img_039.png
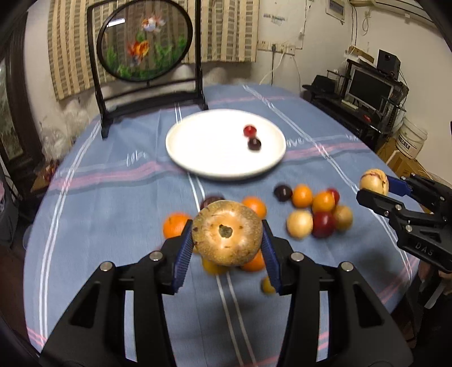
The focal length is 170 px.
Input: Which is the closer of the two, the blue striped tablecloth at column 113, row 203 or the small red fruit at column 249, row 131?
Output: the blue striped tablecloth
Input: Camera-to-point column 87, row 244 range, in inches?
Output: 7.8 inches
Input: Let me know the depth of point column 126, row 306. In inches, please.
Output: 5.8 inches
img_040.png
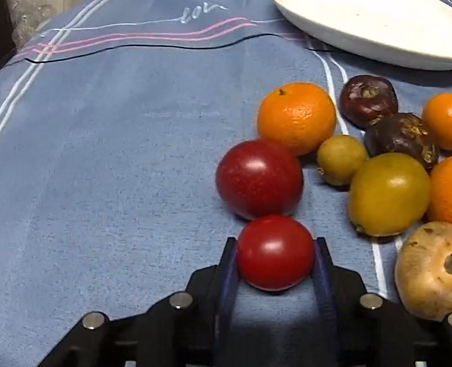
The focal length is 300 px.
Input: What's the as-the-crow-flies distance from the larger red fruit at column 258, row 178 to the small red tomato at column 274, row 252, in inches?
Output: 1.3 inches
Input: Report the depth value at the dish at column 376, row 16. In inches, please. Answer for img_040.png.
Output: 10.9 inches
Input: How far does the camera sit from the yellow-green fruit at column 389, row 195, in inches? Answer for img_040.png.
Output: 4.4 inches
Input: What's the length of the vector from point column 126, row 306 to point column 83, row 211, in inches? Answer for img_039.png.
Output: 7.7 inches
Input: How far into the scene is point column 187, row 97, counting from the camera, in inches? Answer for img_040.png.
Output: 8.2 inches
